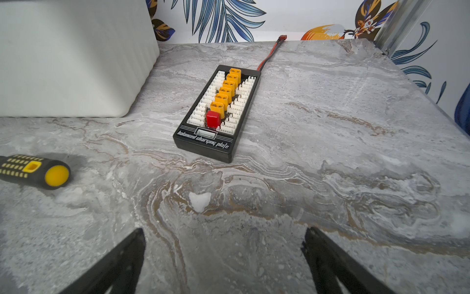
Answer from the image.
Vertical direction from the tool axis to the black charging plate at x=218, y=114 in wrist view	Up.
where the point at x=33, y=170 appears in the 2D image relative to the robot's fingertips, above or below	Above.
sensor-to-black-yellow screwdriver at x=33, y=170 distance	14.6 cm.
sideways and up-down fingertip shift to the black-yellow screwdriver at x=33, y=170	17.5 cm to the left, 0.2 cm up.
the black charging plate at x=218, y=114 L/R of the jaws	Left.
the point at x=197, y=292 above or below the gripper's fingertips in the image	Below.
